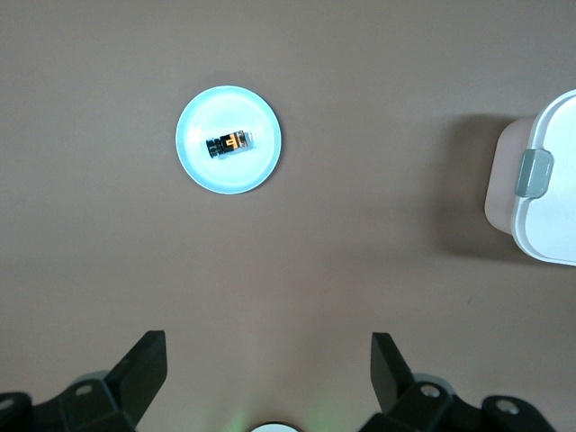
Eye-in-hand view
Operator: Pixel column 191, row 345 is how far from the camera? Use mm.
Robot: 695
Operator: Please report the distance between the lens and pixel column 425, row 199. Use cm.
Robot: 63.1
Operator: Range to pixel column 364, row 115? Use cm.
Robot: 61.0
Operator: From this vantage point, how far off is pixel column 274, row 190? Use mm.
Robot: 637
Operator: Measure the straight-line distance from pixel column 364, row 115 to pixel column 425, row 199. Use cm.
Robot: 18.7
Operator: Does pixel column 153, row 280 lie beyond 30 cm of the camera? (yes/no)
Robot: yes
